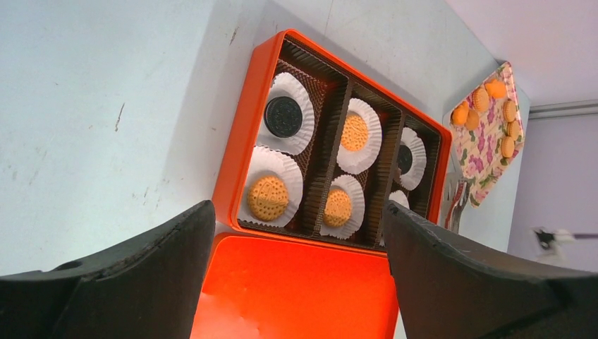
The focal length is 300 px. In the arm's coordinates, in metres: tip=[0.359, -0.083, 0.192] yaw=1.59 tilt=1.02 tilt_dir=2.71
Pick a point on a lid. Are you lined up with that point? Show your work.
Lid: pixel (287, 289)
Spot straight below the gripper: (192, 187)
Error right in the picture ≈ 0.113 m
Error up in the picture ≈ -0.127 m
Picture right, in the arm's axes = (cos(yaw), sin(yaw)) = (cos(1.59), sin(1.59)) = (-0.019, 1.000)
Picture up, in the arm's axes = (-sin(yaw), cos(yaw)) = (-1.000, -0.019)
Move = error right × picture right + error up × picture up = 0.113 × (-0.019, 1.000) + (-0.127) × (-1.000, -0.019) = (0.125, 0.115) m
Target = tip + move = (0.359, -0.083) + (0.125, 0.115) = (0.484, 0.032) m
Length of the move = √(0.125² + 0.115²) = 0.170 m
Lined up (within 0.02 m)? 0.170 ≥ 0.02, so no
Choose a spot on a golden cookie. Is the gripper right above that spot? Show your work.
Golden cookie: pixel (269, 194)
Spot straight below the gripper: (192, 187)
Error right in the picture ≈ 0.078 m
Error up in the picture ≈ -0.009 m
Picture right, in the arm's axes = (cos(yaw), sin(yaw)) = (cos(1.59), sin(1.59)) = (-0.019, 1.000)
Picture up, in the arm's axes = (-sin(yaw), cos(yaw)) = (-1.000, -0.019)
Move = error right × picture right + error up × picture up = 0.078 × (-0.019, 1.000) + (-0.009) × (-1.000, -0.019) = (0.008, 0.078) m
Target = tip + move = (0.359, -0.083) + (0.008, 0.078) = (0.367, -0.005) m
Length of the move = √(0.008² + 0.078²) = 0.078 m
Lined up (within 0.02 m)? 0.078 ≥ 0.02, so no
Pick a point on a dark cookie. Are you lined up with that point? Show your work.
Dark cookie: pixel (283, 116)
Spot straight below the gripper: (192, 187)
Error right in the picture ≈ 0.093 m
Error up in the picture ≈ 0.076 m
Picture right, in the arm's axes = (cos(yaw), sin(yaw)) = (cos(1.59), sin(1.59)) = (-0.019, 1.000)
Picture up, in the arm's axes = (-sin(yaw), cos(yaw)) = (-1.000, -0.019)
Move = error right × picture right + error up × picture up = 0.093 × (-0.019, 1.000) + 0.076 × (-1.000, -0.019) = (-0.078, 0.092) m
Target = tip + move = (0.359, -0.083) + (-0.078, 0.092) = (0.281, 0.009) m
Length of the move = √((-0.078)² + 0.092²) = 0.121 m
Lined up (within 0.02 m)? 0.121 ≥ 0.02, so no
